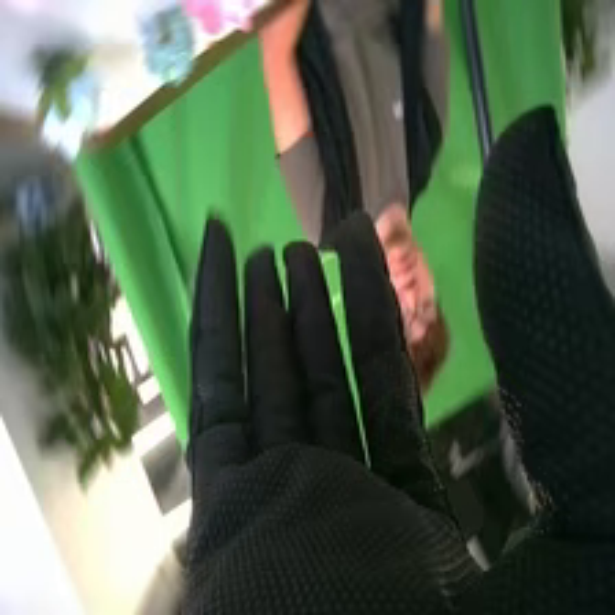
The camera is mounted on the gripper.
Find out if the spot at pixel (303,163) is farther than 0.36 m from the camera
[A] No [B] Yes

[B] Yes

Find out if the spot at pixel (328,160) is farther than 1.5 m from the camera
[A] Yes [B] No

[B] No

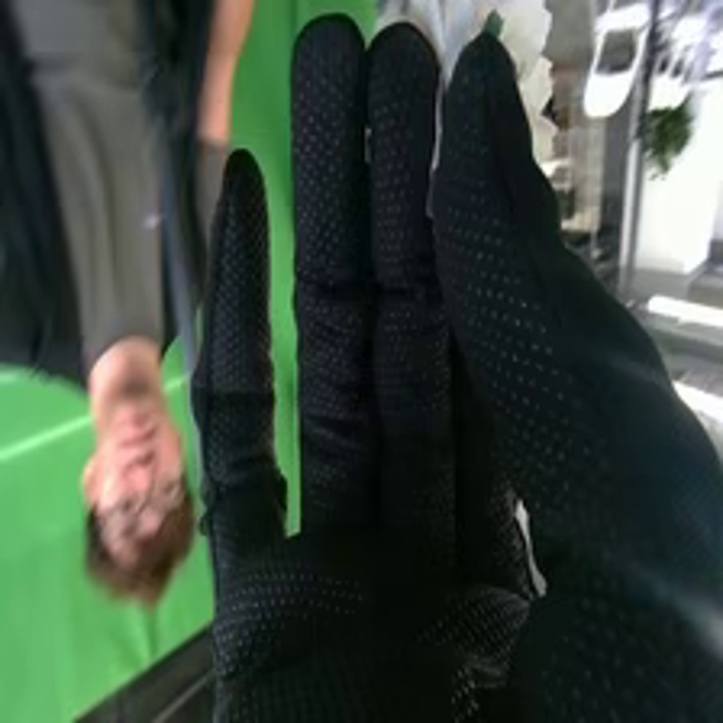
Find out if the spot at pixel (137,91) is farther than 1 m from the camera
[A] Yes [B] No

[B] No

Find out if the spot at pixel (201,211) is farther than 1.2 m from the camera
[A] No [B] Yes

[A] No

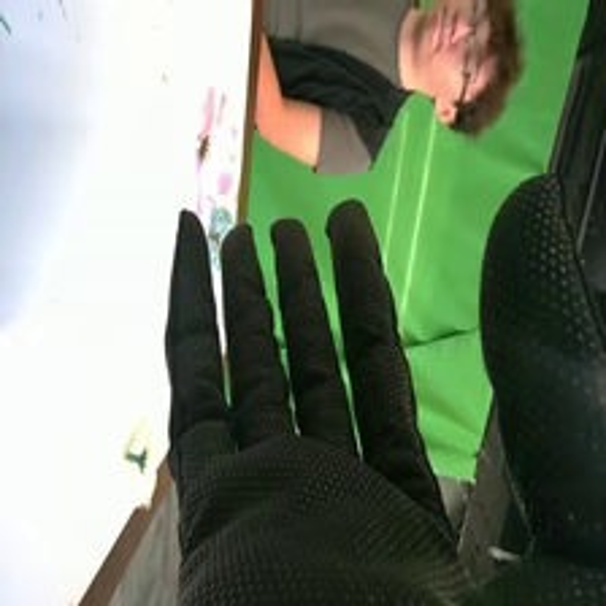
Find out if the spot at pixel (58,201) is farther than 0.07 m from the camera
[A] Yes [B] No

[A] Yes

Find out if the spot at pixel (458,434) is farther than 2 m from the camera
[A] Yes [B] No

[B] No

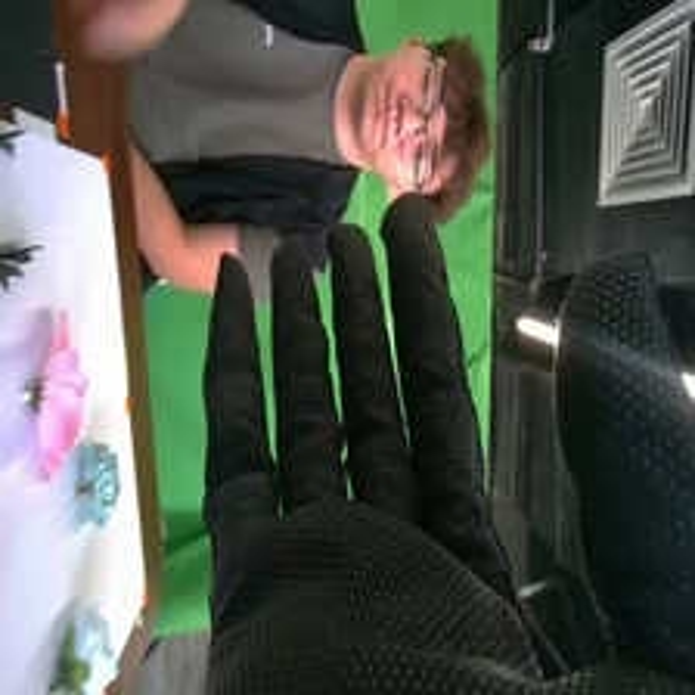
Find out if the spot at pixel (553,131) is farther than 1.3 m from the camera
[A] No [B] Yes

[B] Yes

Find out if the spot at pixel (113,76) is farther than 0.6 m from the camera
[A] No [B] Yes

[A] No

